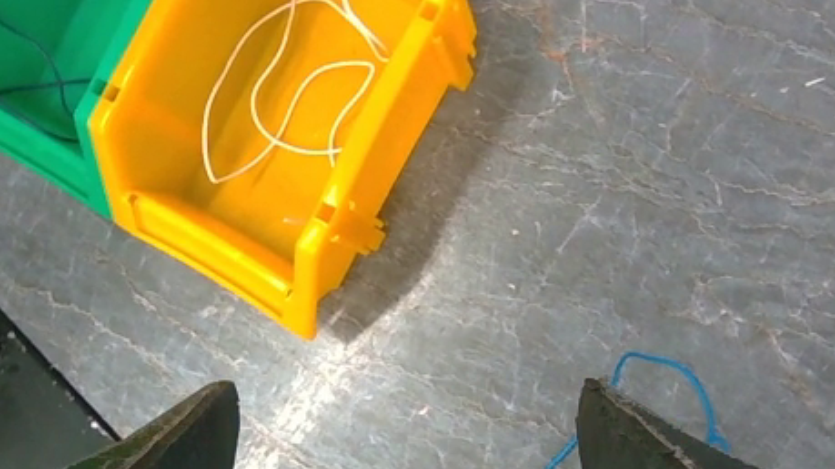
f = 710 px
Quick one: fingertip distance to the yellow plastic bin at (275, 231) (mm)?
approx. 232 mm
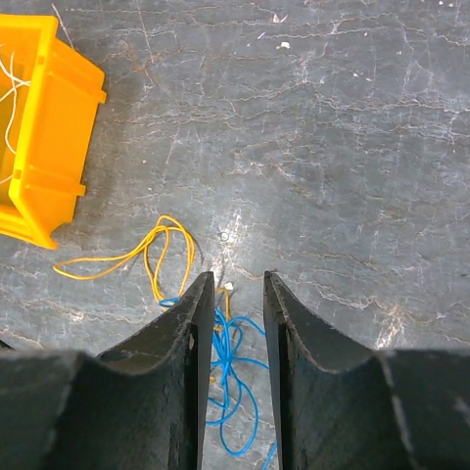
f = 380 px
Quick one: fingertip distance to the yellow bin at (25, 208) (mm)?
approx. 223 mm
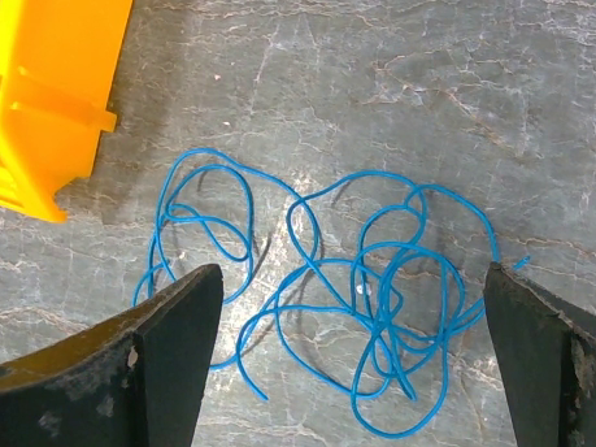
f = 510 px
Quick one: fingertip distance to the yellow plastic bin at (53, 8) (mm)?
approx. 193 mm
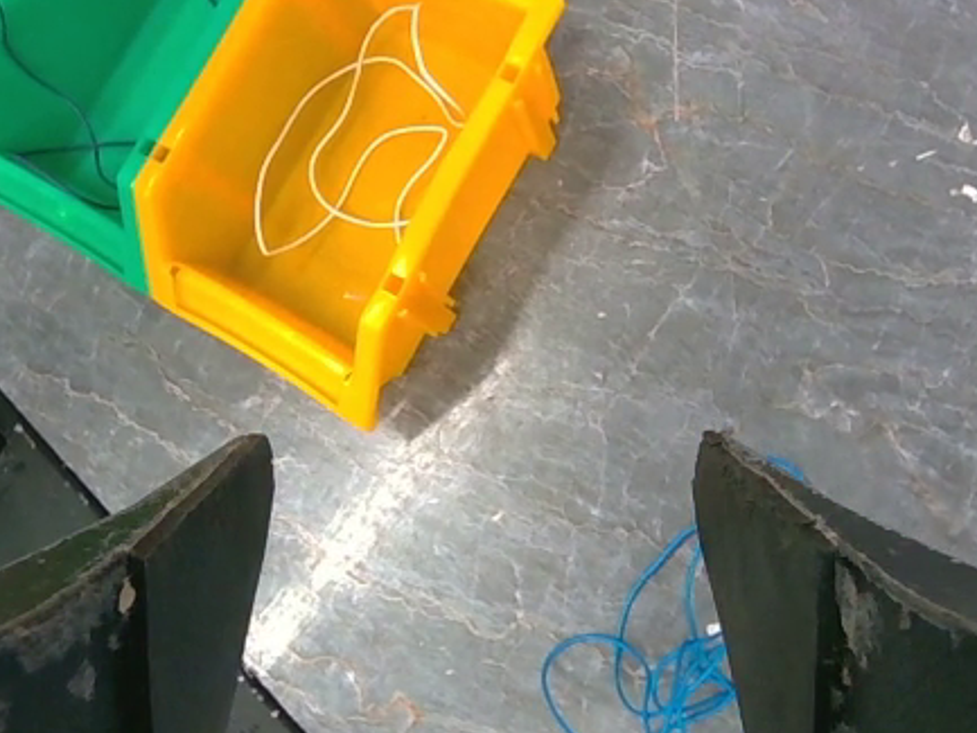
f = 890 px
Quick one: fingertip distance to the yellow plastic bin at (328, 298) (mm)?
approx. 264 mm
